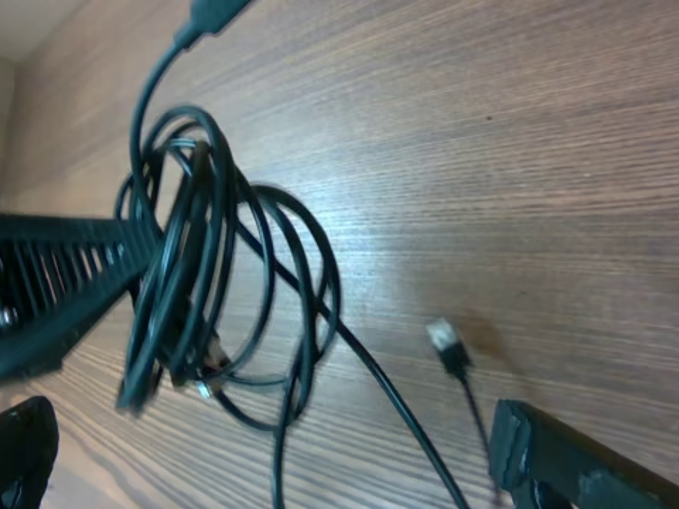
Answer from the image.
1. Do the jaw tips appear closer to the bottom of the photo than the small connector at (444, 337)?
yes
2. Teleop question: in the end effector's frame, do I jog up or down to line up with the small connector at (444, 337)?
down
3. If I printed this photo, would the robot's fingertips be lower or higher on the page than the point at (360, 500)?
higher
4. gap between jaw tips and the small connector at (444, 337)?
7.6 in
